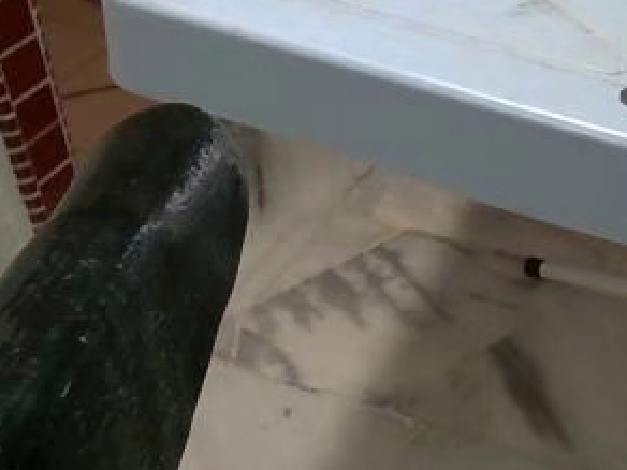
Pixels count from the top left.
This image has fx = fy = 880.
* **pixel (x=415, y=432) z-depth:** 38.5 inches
* **camera-to-pixel (x=93, y=346) distance:** 2.7 inches
* **pixel (x=192, y=1) depth value:** 12.5 inches
* **depth excess of pixel (x=267, y=284) over pixel (x=460, y=464):** 7.3 inches
* **pixel (x=494, y=389) or pixel (x=529, y=54) farther away:** Pixel (x=494, y=389)
* **distance from pixel (x=93, y=346) to pixel (x=529, y=54):** 9.9 inches
